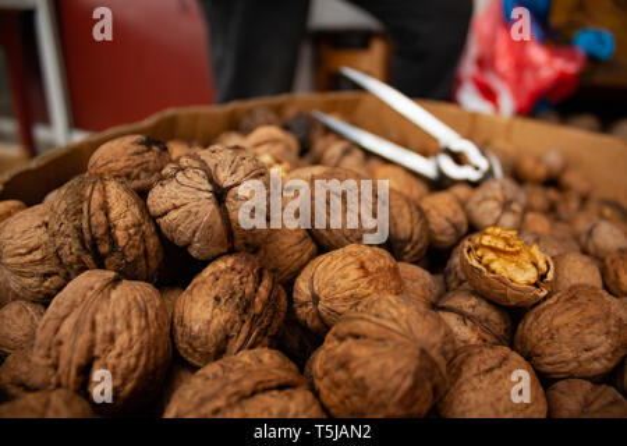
Q1. Please estimate the real-world length of the walnut at pixel (245, 389), taking its longest visible dimension. Roughly is fine.
A1. about 0.04m

Q2. Can you tell how far the walnut at pixel (245, 389) is from the camera? Roughly is fine.
A2. about 0.19m

